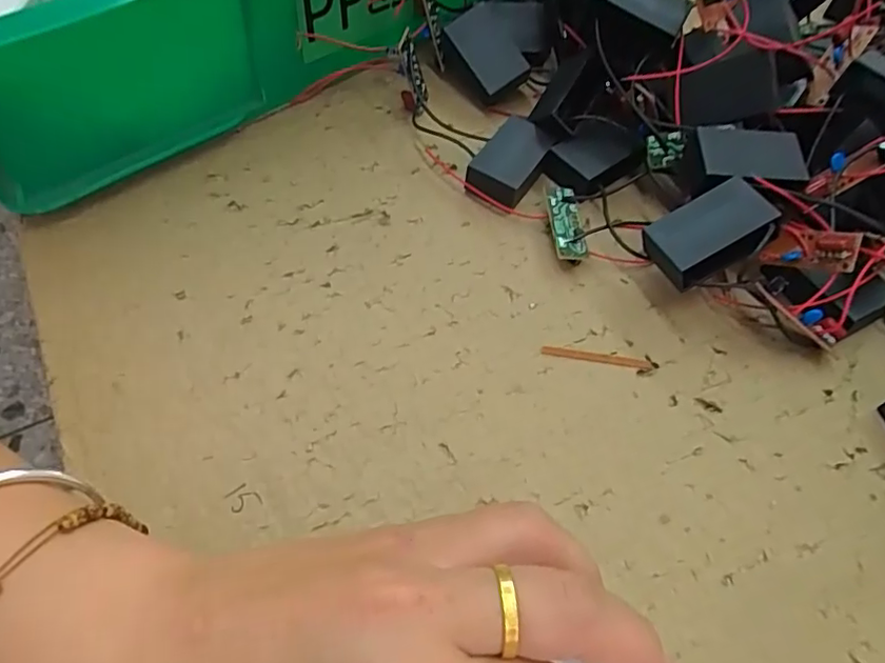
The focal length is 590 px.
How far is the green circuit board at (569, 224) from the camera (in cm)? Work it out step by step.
Opposite edges: (556, 186), (574, 262)
Physical span ≈ 3.8 cm
Span in pixels = √((574 − 556)² + (262 − 186)²) = 78 px
Distance = focal length × physical span ÷ span in pixels = 590 × 3.8 ÷ 78 = 28.7 cm
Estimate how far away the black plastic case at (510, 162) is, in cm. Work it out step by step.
Opposite edges: (535, 124), (484, 193)
Physical span ≈ 4.4 cm
Span in pixels = √((535 − 484)² + (193 − 124)²) = 86 px
Distance = focal length × physical span ÷ span in pixels = 590 × 4.4 ÷ 86 = 30.2 cm
